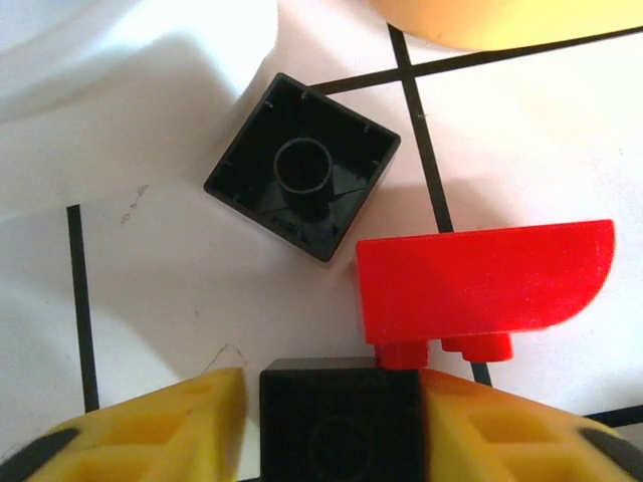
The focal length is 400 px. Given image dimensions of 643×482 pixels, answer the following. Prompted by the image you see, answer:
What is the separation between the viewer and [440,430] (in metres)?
0.070

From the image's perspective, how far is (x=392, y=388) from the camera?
80 mm

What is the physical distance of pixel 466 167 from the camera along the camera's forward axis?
107mm

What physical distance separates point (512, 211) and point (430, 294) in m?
0.049

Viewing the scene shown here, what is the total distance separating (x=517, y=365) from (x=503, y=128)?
0.206 ft

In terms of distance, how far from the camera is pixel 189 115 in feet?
0.359

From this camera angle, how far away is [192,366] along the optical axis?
10.2 centimetres

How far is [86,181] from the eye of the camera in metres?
0.110

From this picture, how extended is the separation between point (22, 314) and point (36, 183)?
3.6 centimetres

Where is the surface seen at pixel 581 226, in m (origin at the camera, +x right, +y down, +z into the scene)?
(0.048, -0.003, 0.072)

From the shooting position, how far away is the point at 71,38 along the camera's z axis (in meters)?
0.116

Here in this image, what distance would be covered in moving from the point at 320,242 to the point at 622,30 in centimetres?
10.7

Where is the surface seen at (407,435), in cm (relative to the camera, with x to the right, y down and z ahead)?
(1.7, 3.8, 7.9)

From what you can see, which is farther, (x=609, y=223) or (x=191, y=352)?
(x=191, y=352)

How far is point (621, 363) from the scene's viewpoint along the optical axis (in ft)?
0.319

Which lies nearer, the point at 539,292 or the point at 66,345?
the point at 539,292

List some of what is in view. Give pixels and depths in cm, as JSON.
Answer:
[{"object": "white container", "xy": [121, 90], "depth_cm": 11.2}, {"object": "upturned black lego", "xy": [301, 181], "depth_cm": 8.7}, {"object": "red curved lego", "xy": [482, 281], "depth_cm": 7.1}, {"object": "small black lego", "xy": [342, 417], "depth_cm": 8.0}]

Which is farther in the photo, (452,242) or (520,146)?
(520,146)
